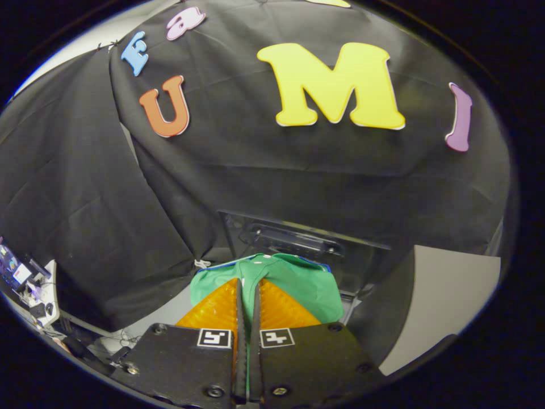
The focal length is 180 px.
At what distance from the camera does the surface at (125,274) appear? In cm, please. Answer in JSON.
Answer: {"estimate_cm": 91.4}
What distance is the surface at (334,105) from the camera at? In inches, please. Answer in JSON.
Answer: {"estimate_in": 17.3}
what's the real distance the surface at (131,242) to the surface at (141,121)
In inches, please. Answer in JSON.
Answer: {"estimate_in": 35.2}
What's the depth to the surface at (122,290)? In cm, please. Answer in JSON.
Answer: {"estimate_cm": 88.8}
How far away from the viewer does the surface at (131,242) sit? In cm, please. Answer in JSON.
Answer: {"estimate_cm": 93.4}
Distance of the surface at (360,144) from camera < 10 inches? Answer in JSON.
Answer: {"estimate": false}
